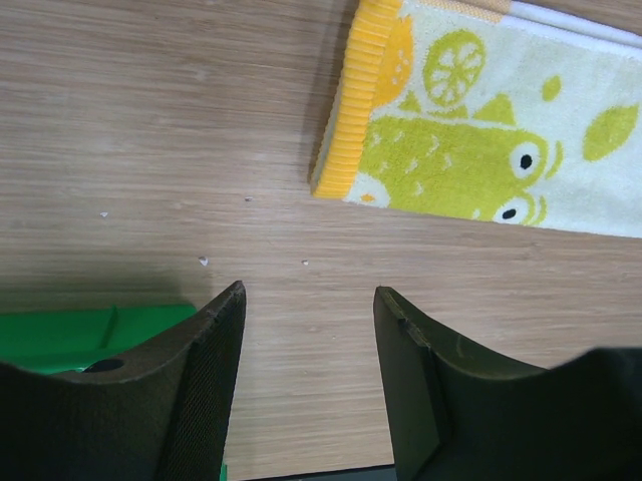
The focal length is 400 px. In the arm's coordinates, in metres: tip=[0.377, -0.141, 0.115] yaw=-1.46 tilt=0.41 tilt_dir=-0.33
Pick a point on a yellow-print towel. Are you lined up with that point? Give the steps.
Yellow-print towel: at (479, 109)
Where the gripper would land: (283, 191)
Error right in the picture ≈ 0.110 m
Error up in the picture ≈ 0.047 m
Picture right, in the arm's axes = (cos(yaw), sin(yaw)) = (cos(-1.46), sin(-1.46)) = (0.111, -0.994)
Picture up, in the arm's axes = (-sin(yaw), cos(yaw)) = (0.994, 0.111)
Move = error right × picture right + error up × picture up = 0.110 × (0.111, -0.994) + 0.047 × (0.994, 0.111) = (0.059, -0.104) m
New position = tip + move = (0.377, -0.141) + (0.059, -0.104) = (0.436, -0.245) m
Length of the move = √(0.059² + (-0.104)²) = 0.120 m
Lined up (within 0.02 m)? 0.120 ≥ 0.02, so no
